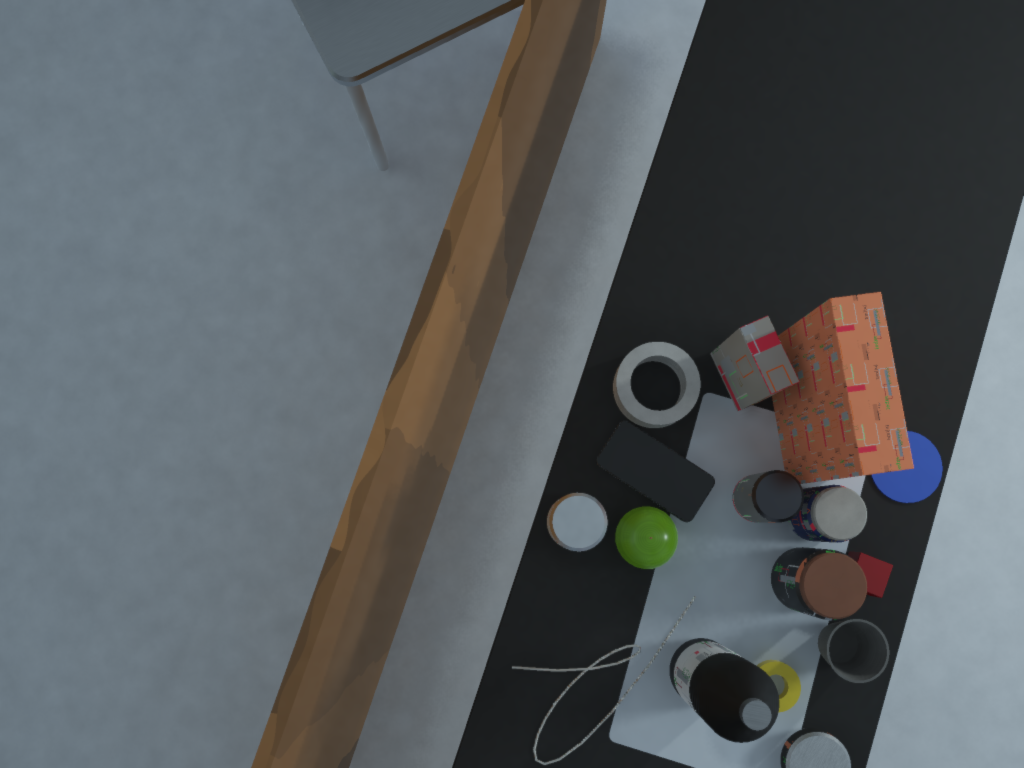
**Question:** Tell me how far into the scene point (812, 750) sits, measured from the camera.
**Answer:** 4.2 ft

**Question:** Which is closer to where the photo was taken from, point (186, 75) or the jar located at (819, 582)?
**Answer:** The jar located at (819, 582)

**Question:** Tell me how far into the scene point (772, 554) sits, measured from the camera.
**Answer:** 4.5 ft

